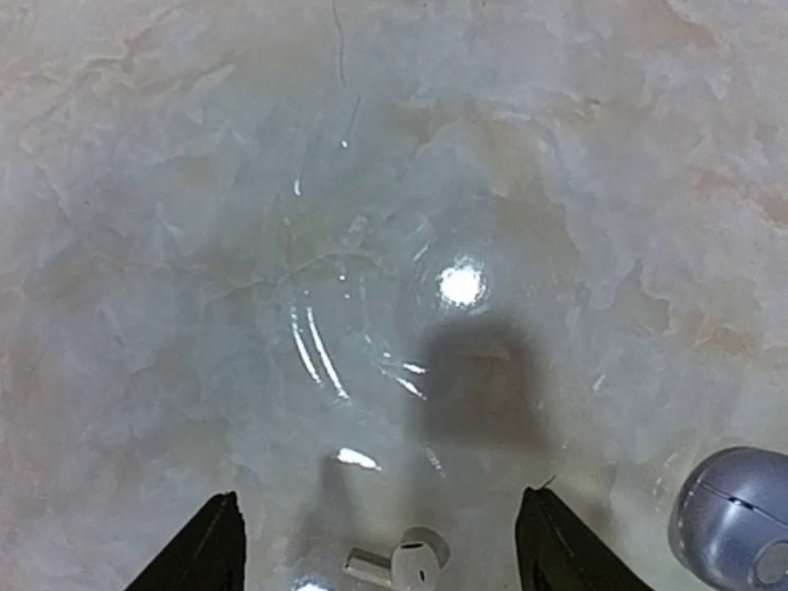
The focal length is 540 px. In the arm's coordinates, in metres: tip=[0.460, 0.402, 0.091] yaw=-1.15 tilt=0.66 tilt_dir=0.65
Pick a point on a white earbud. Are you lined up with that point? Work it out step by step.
White earbud: at (415, 563)
Spot straight below the gripper: (419, 453)
Offset right in the picture ≈ -0.002 m
Offset up in the picture ≈ -0.039 m
Picture right, in the arm's axes = (cos(yaw), sin(yaw)) = (cos(-1.15), sin(-1.15)) = (0.408, -0.913)
Picture up, in the arm's axes = (-sin(yaw), cos(yaw)) = (0.913, 0.408)
Move = offset right × picture right + offset up × picture up = -0.002 × (0.408, -0.913) + (-0.039) × (0.913, 0.408) = (-0.036, -0.014) m
Goal = tip + move = (0.460, 0.402) + (-0.036, -0.014) = (0.424, 0.388) m
Distance to move = √((-0.036)² + (-0.014)²) = 0.039 m
Lined up (within 0.02 m)? 0.039 ≥ 0.02, so no
